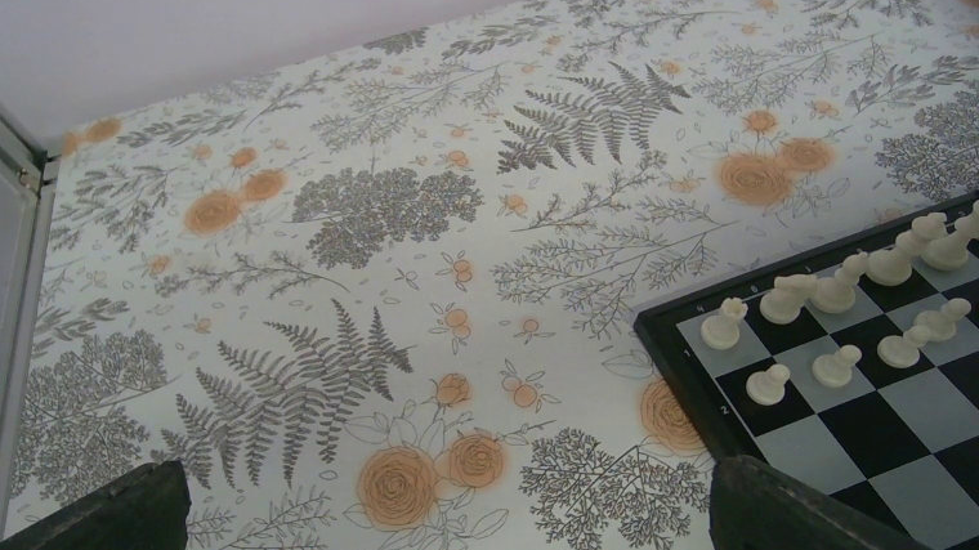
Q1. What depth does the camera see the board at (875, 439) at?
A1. 9.6 inches

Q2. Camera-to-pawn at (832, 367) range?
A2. 10.2 inches

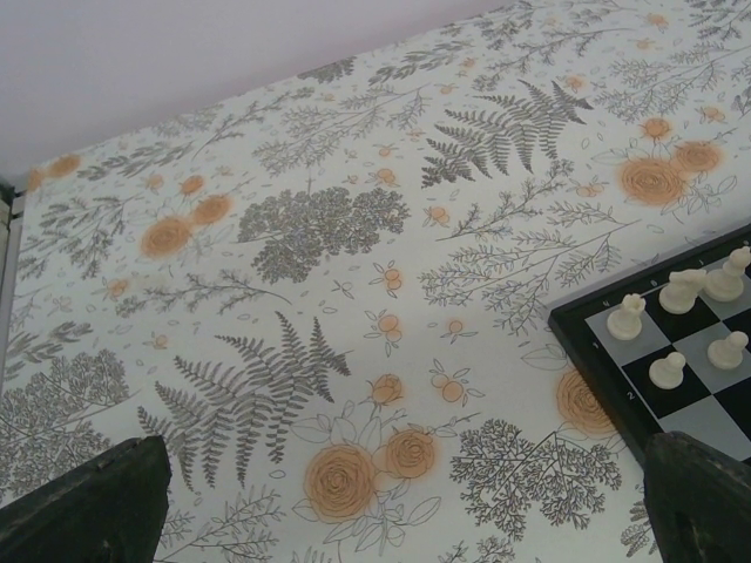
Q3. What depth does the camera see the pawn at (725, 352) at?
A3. 10.3 inches

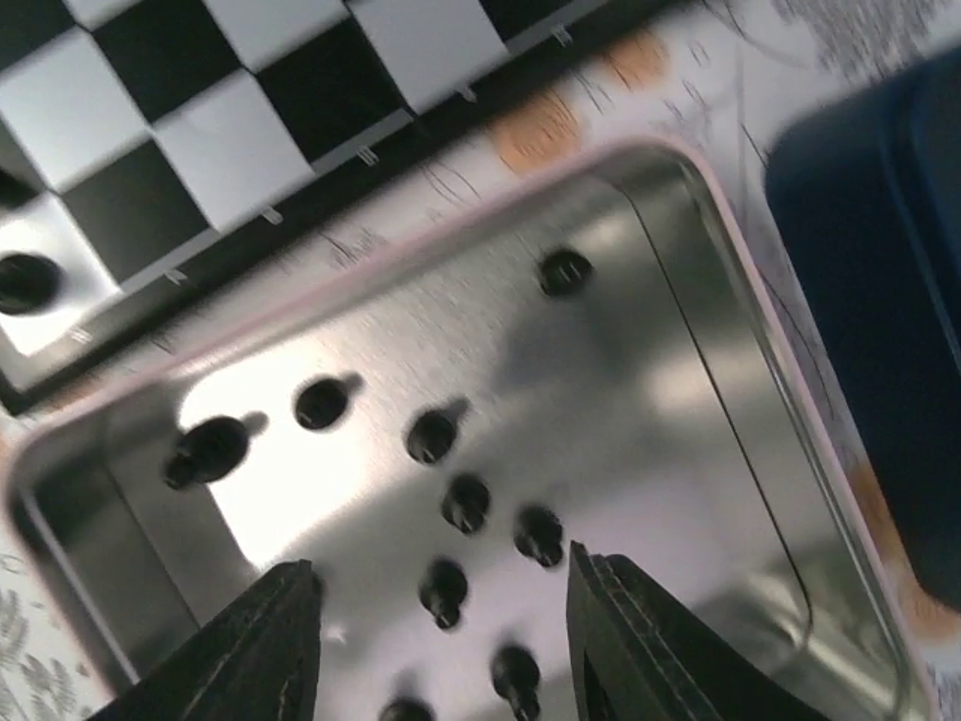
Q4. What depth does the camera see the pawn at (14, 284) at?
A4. 6.6 inches

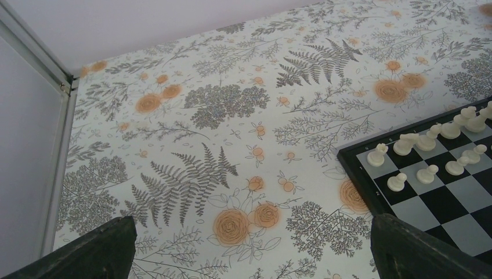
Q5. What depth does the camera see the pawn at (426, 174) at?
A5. 10.3 inches

